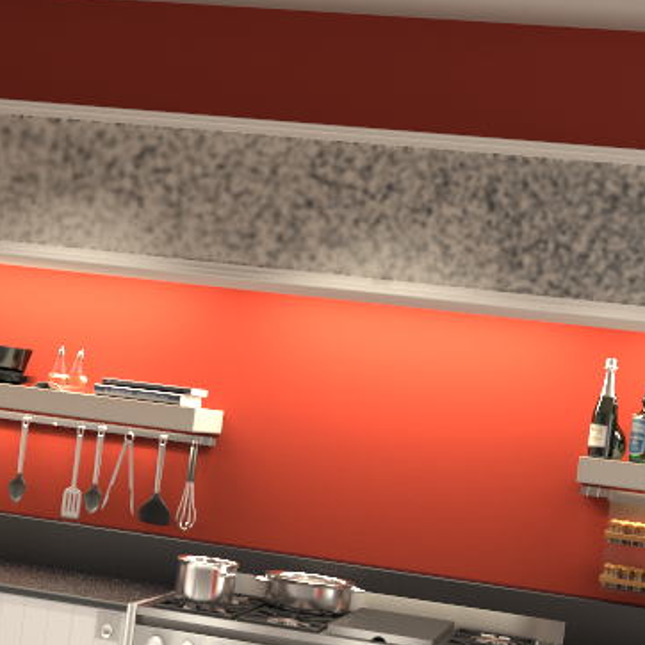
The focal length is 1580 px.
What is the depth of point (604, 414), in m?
5.127
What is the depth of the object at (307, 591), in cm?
533.4
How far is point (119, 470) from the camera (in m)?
5.789
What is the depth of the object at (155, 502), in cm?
577.8
